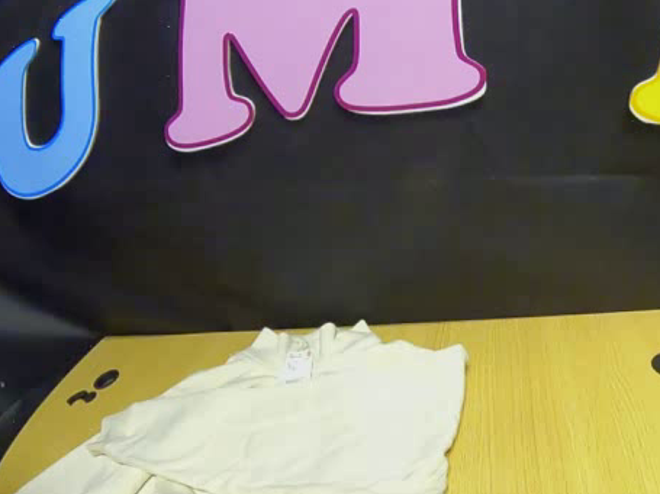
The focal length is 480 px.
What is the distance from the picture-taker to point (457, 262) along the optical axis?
21.82 inches

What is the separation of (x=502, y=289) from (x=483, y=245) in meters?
0.078

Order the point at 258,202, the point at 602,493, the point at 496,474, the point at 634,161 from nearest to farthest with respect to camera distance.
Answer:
the point at 602,493, the point at 496,474, the point at 634,161, the point at 258,202

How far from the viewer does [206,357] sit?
2.217ft

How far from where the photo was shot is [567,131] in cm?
43.6

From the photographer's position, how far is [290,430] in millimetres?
464

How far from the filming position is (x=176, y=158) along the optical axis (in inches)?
21.82

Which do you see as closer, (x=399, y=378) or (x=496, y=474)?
(x=496, y=474)

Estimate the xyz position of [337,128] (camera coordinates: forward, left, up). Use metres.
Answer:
(0.495, 0.002, 0.143)

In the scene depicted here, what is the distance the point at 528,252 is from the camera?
522mm

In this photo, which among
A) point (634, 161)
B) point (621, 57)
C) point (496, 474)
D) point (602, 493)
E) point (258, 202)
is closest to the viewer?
point (602, 493)

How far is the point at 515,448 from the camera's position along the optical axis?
1.201ft

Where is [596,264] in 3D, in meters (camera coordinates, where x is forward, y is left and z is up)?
(0.503, -0.325, -0.019)

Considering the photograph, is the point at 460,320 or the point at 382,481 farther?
the point at 460,320

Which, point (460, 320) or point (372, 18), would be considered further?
point (460, 320)

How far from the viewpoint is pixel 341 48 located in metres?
0.448

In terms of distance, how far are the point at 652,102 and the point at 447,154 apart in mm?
232

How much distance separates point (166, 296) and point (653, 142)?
2.326ft

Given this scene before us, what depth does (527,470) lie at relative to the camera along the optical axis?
1.103 ft

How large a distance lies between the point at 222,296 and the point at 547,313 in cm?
46.7

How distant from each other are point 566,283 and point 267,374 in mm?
411

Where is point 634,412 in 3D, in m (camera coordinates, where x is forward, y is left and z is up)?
(0.355, -0.290, -0.186)

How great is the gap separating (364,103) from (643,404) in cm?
46.2
